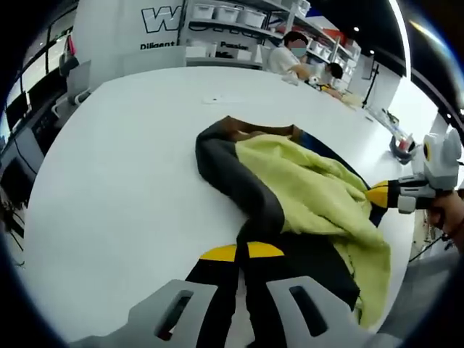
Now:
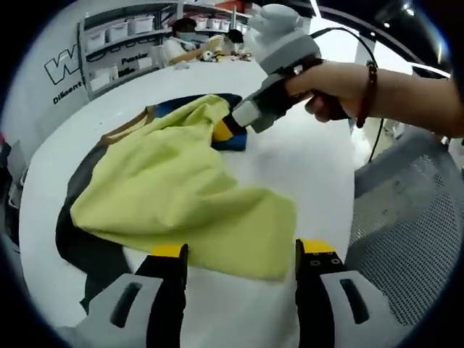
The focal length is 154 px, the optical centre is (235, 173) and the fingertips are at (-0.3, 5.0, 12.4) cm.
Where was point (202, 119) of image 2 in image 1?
[355, 182]
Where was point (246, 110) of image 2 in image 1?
[408, 202]
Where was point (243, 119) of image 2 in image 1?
[403, 206]
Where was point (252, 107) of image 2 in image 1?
[414, 203]
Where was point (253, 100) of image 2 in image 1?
[416, 198]
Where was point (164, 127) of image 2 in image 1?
[327, 171]
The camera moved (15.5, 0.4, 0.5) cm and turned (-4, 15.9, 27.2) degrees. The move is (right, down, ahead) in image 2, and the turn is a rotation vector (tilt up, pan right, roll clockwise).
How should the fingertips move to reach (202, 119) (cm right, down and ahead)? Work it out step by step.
Match in image 1: (355, 182)
Lens distortion: too large to triangulate
Depth ≈ 23.9 cm
Right of the camera ≈ -5.4 cm
Down from the camera ≈ -9.0 cm
From the fingertips = (right, down, depth) - fingertips = (-5.4, -9.0, 23.9) - (-0.3, 5.0, 12.4) = (-5.1, -14.0, 11.5) cm
Between the fingers? no
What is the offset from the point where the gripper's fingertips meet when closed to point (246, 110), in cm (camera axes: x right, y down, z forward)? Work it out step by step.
Match in image 1: (408, 202)
Lens distortion: too large to triangulate
Depth ≈ 16.0 cm
Right of the camera ≈ 1.2 cm
Down from the camera ≈ -7.0 cm
From the fingertips = (right, down, depth) - fingertips = (1.2, -7.0, 16.0) - (-0.3, 5.0, 12.4) = (1.5, -12.0, 3.6) cm
Between the fingers? no
